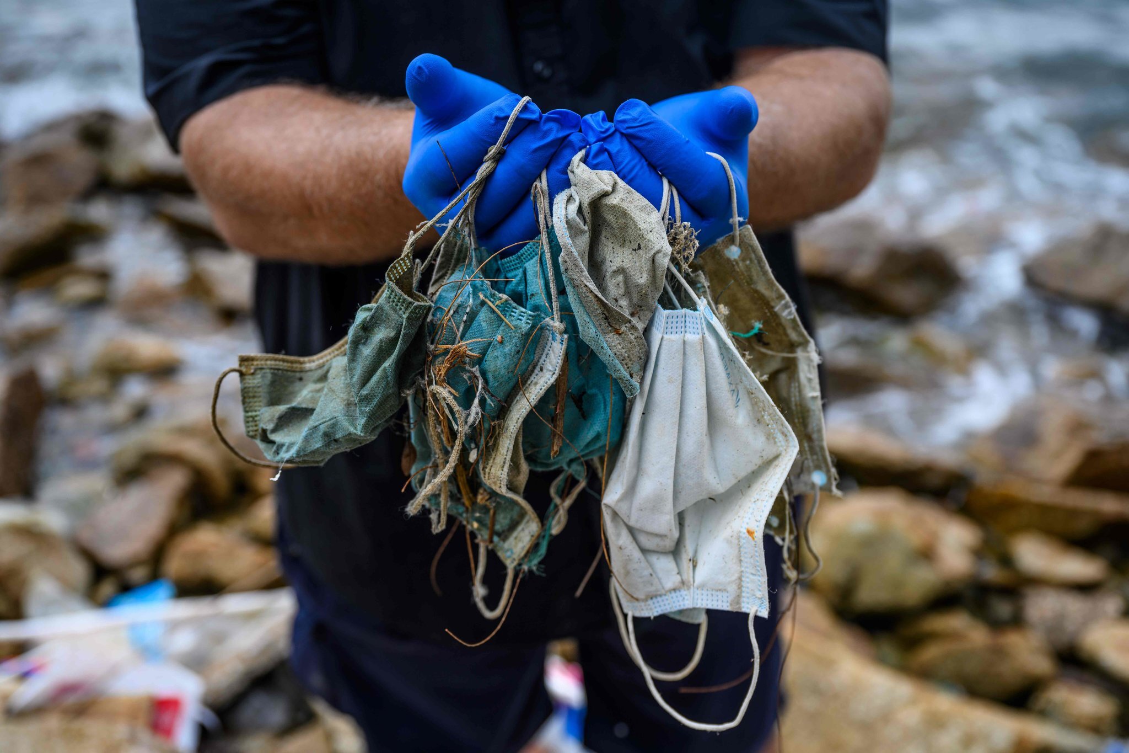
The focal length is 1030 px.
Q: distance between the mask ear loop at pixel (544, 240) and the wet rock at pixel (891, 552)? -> 1131 mm.
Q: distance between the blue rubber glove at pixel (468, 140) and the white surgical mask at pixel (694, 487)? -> 236 mm.
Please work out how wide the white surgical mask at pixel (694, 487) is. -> 99 mm.
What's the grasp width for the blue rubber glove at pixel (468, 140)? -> 109 mm.
